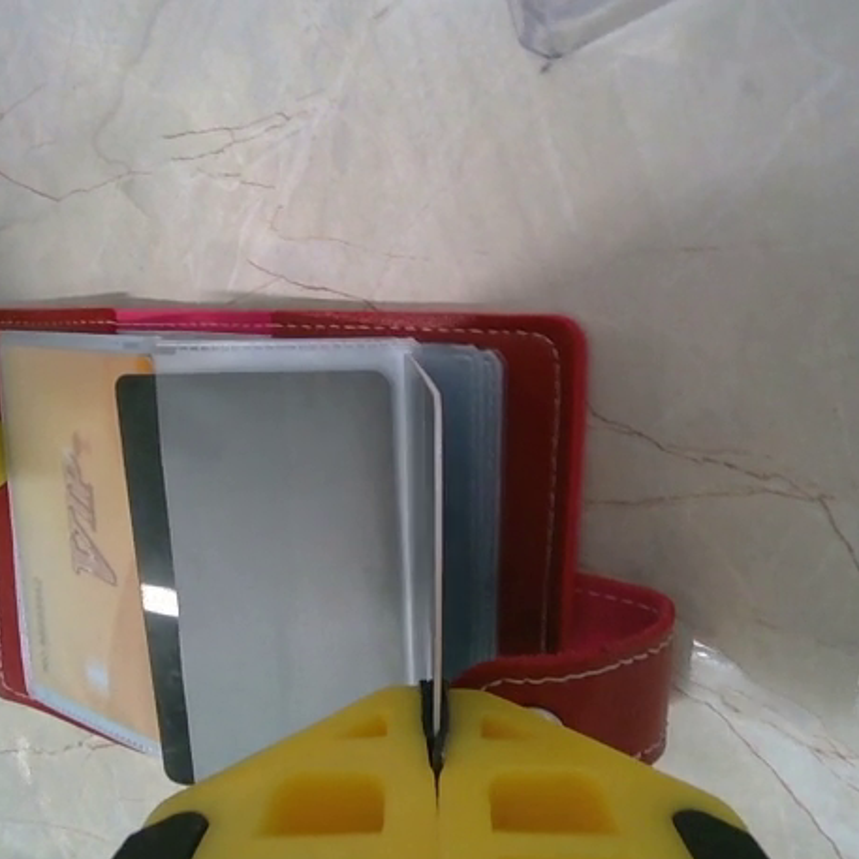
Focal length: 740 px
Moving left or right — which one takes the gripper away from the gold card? Right.
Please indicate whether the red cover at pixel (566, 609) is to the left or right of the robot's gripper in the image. Right.
